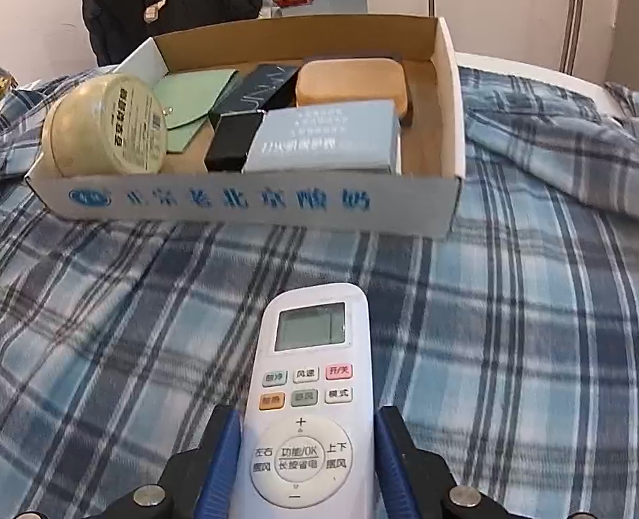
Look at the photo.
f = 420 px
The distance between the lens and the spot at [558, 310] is 0.159 meters.
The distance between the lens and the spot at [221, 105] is 0.252 meters.
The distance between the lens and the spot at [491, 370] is 0.146 meters.
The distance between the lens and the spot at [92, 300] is 0.188 meters.
